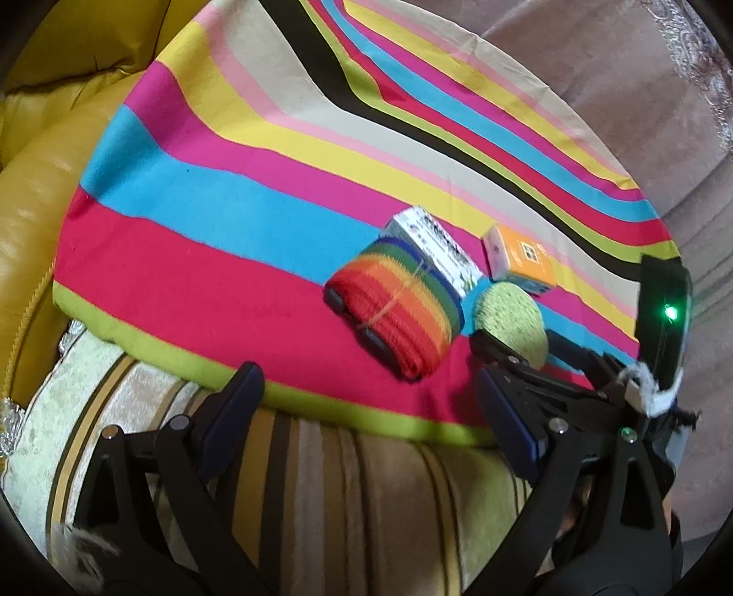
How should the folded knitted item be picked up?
Grip it gently around its sides
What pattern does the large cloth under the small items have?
Multicoloured stripes
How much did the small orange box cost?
Can't tell from the photo
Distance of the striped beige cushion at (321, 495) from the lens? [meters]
Its depth is about 0.087 m.
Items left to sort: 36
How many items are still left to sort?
36 items
